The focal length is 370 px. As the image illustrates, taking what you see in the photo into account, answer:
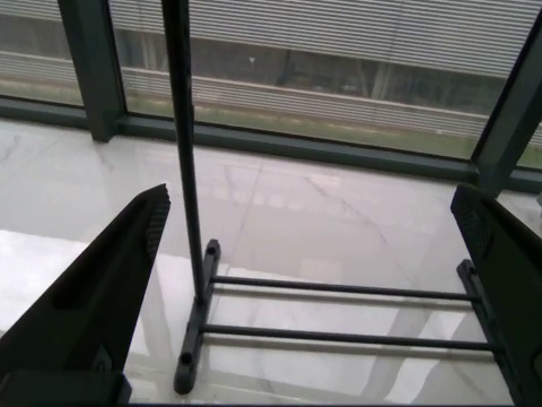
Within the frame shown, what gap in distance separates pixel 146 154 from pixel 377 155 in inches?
34.01

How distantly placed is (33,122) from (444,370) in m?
1.645

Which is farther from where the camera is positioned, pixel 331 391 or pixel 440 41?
pixel 440 41

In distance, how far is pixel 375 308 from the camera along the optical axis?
0.924 meters

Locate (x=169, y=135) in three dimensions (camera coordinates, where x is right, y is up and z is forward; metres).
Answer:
(-0.386, 0.261, 1.412)

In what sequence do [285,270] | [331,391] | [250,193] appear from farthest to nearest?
[250,193]
[285,270]
[331,391]

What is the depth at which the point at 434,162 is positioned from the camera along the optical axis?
4.506 ft

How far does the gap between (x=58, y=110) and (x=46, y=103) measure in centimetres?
7.9

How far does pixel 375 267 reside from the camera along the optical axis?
102.7cm

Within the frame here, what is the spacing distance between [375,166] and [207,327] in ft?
2.909

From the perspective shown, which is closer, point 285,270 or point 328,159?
point 285,270

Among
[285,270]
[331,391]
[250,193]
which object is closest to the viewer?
[331,391]

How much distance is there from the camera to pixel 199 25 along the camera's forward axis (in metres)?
1.273

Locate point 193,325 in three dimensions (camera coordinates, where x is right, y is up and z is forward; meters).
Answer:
(-0.168, -0.264, 0.799)

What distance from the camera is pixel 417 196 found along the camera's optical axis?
1.289 m

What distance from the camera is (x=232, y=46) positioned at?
4.303 ft

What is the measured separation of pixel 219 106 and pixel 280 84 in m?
0.257

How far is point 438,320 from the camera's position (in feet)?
2.975

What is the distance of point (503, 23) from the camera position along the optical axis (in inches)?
45.67

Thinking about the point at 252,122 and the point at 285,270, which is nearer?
the point at 285,270

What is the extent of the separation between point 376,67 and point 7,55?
1392mm

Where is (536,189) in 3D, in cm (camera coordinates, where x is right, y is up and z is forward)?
(98.8, 5.3, 133.5)

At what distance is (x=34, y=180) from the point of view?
1.208 m
